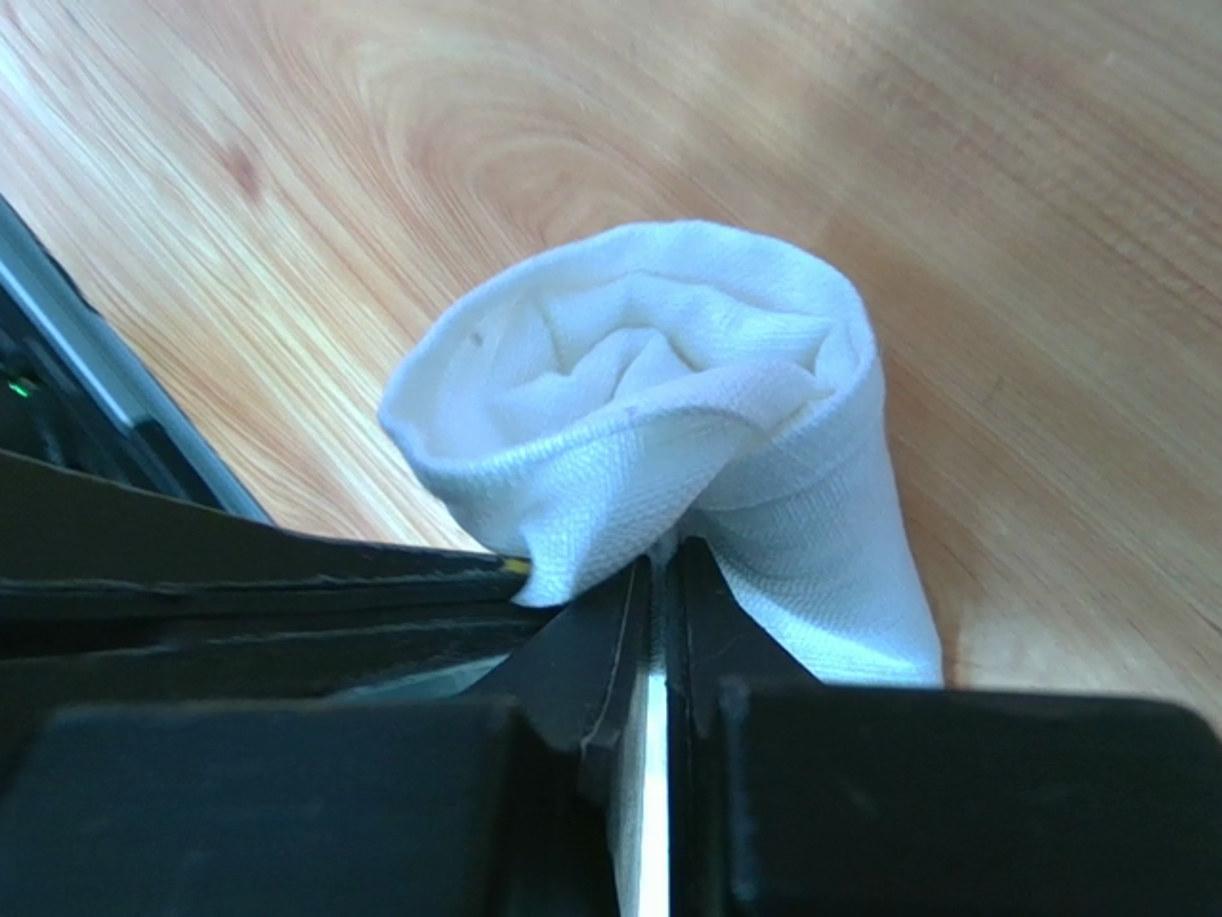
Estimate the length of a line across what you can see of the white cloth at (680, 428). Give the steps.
Real size ≈ 7.0 cm
Opposite edges: (406, 360), (893, 482)
Size in pixels = sqrt((893 - 406)^2 + (482 - 360)^2) = 502 px
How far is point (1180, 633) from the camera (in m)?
0.12
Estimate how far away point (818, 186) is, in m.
0.13
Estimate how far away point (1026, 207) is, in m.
0.11
